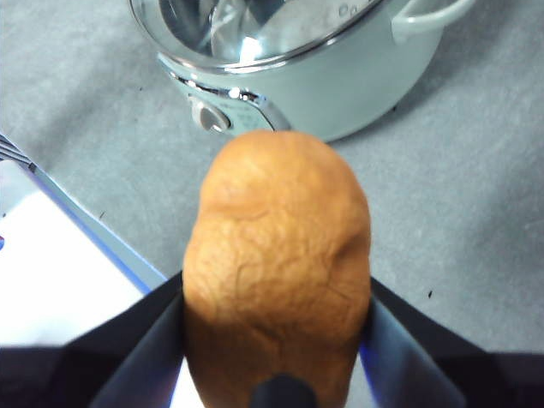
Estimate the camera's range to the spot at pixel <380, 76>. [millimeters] 281 mm
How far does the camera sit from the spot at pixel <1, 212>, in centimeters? 49.9 cm
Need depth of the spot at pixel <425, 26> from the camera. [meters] 0.239 m
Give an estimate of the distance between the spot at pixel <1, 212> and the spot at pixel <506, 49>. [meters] 0.592 m
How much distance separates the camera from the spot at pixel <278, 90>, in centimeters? 26.8 cm
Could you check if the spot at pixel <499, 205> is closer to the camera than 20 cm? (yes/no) no
